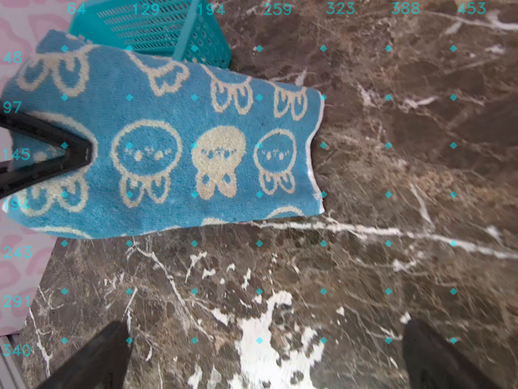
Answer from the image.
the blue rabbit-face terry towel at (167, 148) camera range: 8.4 inches
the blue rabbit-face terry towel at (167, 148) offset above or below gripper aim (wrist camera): 0.3 inches up
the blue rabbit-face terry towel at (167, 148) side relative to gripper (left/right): left
